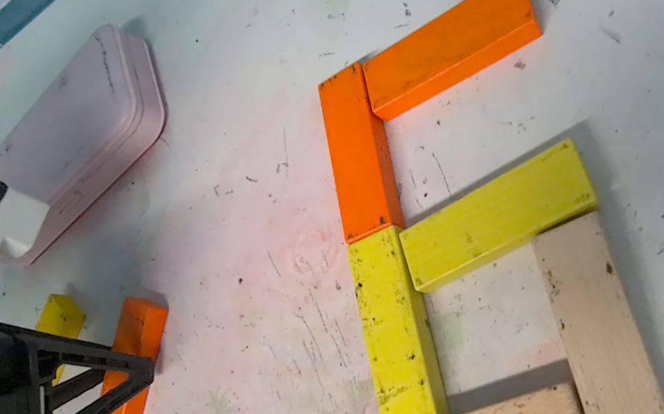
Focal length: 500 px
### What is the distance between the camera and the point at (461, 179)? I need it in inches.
about 9.6 in

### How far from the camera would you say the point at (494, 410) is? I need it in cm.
about 19.5 cm

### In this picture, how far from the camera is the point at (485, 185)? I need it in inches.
about 8.7 in

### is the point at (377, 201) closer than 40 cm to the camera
yep

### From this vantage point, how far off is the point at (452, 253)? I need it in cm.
about 22.4 cm

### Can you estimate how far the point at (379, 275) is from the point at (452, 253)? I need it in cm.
about 4.0 cm

